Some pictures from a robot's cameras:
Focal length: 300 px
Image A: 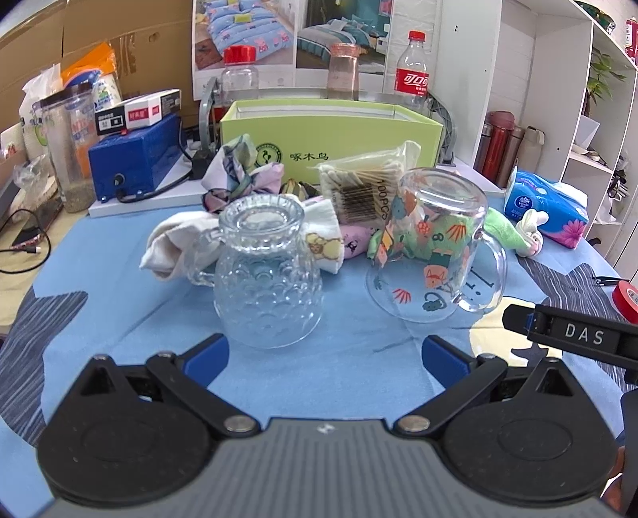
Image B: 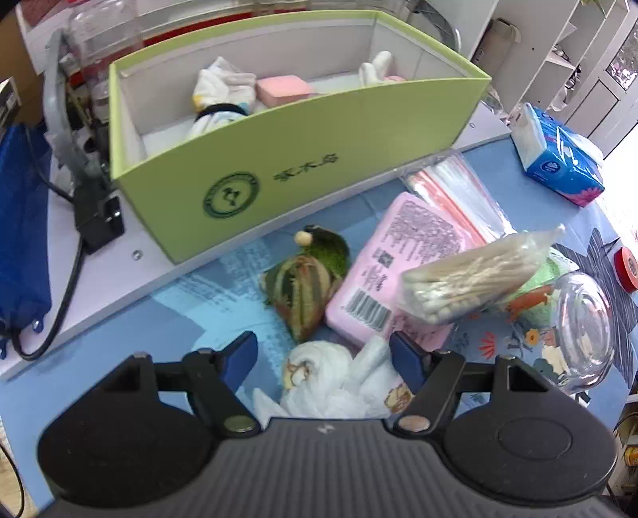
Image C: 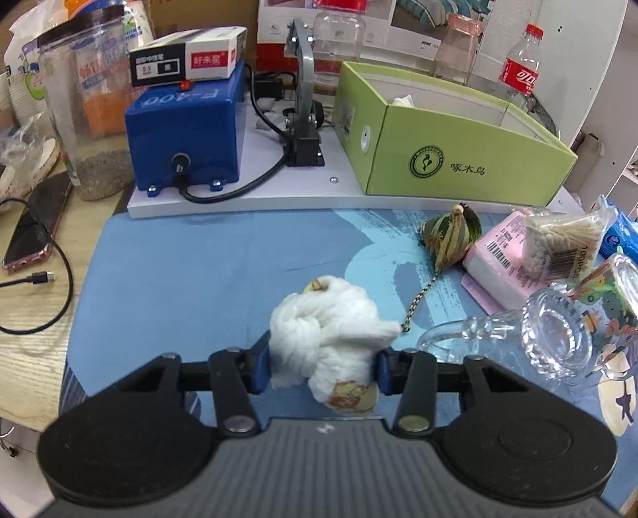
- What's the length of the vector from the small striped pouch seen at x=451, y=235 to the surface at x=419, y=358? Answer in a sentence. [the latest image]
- A straight line from the small striped pouch seen at x=451, y=235 to the surface at x=419, y=358 would be 15.2 centimeters long.
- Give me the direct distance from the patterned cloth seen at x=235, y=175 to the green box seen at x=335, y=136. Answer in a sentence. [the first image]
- Measured point to point, the patterned cloth seen at x=235, y=175 and the green box seen at x=335, y=136 are 14.5 centimeters apart.
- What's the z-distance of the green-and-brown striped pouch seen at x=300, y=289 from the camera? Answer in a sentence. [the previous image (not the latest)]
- Seen from the camera, the green-and-brown striped pouch seen at x=300, y=289 lies at a depth of 16.4 centimeters.
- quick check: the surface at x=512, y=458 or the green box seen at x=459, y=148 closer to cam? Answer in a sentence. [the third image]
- Of the green box seen at x=459, y=148 and the surface at x=512, y=458, the one nearer the lens is the surface at x=512, y=458.
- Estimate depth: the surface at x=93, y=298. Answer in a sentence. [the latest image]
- The camera's distance to the surface at x=93, y=298 comes out to 17.4 centimeters.
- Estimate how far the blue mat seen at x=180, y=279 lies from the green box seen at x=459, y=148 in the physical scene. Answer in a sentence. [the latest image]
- The green box seen at x=459, y=148 and the blue mat seen at x=180, y=279 are 25.8 centimeters apart.
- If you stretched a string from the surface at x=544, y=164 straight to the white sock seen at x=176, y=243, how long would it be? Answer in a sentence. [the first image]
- The distance separating the surface at x=544, y=164 and the white sock seen at x=176, y=243 is roughly 85.0 centimeters.
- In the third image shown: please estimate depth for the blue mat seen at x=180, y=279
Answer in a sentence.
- Looking through the camera, the blue mat seen at x=180, y=279 is about 19.9 centimeters away.
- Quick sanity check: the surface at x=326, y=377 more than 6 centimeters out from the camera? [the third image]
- Yep.
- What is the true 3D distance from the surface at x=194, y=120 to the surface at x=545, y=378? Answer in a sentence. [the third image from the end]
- The straight-line distance between the surface at x=194, y=120 and the surface at x=545, y=378 is 68.1 centimeters.
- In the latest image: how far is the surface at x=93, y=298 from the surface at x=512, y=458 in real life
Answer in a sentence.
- A straight line from the surface at x=512, y=458 to the surface at x=93, y=298 would be 25.3 centimeters long.
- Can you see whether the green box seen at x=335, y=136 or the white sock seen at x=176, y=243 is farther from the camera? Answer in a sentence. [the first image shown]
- Of the green box seen at x=335, y=136 and the white sock seen at x=176, y=243, the more remote from the camera is the green box.
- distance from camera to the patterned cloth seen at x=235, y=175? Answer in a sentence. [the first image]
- The camera is separated from the patterned cloth seen at x=235, y=175 by 24.6 centimeters.
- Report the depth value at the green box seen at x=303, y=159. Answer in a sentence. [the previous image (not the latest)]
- From the lens, the green box seen at x=303, y=159 is about 17.0 centimeters away.
